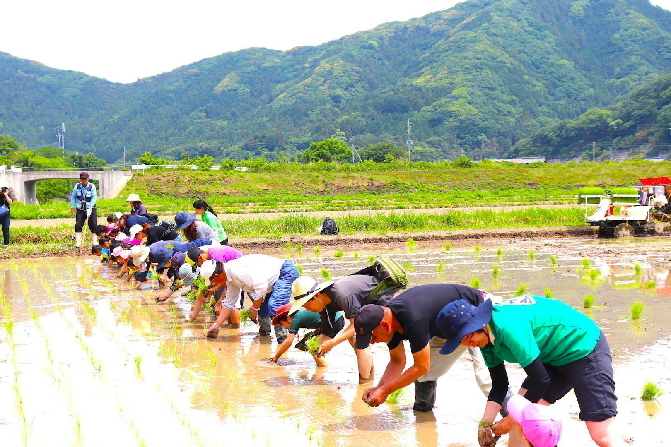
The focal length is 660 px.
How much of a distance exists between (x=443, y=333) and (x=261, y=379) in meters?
2.38

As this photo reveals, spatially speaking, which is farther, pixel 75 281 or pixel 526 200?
pixel 526 200

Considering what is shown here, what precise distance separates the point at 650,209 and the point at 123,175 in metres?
37.9

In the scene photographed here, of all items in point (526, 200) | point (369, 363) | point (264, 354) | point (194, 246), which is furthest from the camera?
point (526, 200)

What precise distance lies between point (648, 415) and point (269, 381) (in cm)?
275

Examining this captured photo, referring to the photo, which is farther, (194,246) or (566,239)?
(566,239)

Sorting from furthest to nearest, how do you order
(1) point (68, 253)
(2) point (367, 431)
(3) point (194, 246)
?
1. (1) point (68, 253)
2. (3) point (194, 246)
3. (2) point (367, 431)

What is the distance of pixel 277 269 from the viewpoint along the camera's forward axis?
21.0ft

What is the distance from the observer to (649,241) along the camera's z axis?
49.1 feet

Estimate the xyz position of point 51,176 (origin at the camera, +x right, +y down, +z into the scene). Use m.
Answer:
(-21.99, -3.67, 51.12)

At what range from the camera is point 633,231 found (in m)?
16.4

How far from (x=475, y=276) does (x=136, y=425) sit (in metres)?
6.77

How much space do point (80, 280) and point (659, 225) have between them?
13518 millimetres

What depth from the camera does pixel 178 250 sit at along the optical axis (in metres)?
8.73

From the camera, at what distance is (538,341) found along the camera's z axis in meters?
3.26

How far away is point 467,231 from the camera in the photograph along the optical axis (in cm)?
1638

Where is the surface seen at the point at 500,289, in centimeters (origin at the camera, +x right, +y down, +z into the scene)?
(221, 88, 881)

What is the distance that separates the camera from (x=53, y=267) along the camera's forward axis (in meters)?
12.5

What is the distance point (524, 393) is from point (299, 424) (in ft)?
5.25

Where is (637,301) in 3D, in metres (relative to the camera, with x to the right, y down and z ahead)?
(3.48, 0.91, 7.61)

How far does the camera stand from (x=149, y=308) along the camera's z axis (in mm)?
8391

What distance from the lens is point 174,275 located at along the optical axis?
30.3ft

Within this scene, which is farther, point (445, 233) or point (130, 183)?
point (130, 183)
